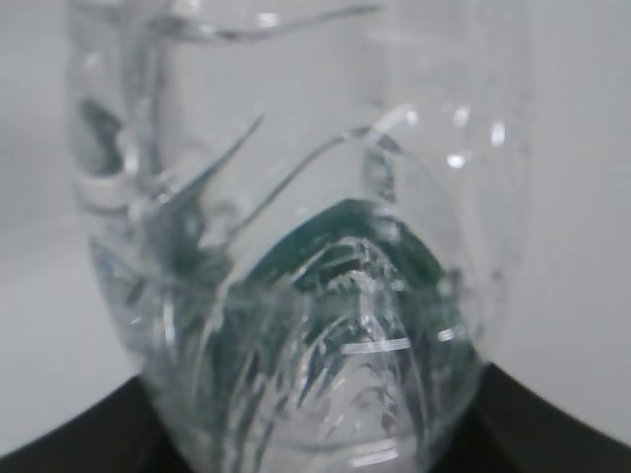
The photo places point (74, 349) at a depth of 0.320 m.
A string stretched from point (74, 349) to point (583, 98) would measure 0.386 m.
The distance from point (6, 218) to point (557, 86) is 0.364 m.
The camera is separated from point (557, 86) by 0.350 m.
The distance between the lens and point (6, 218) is 0.263 m.
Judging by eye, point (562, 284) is 0.313 m from the camera.
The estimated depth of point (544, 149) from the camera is 0.339 m.
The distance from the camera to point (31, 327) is 0.290 m.
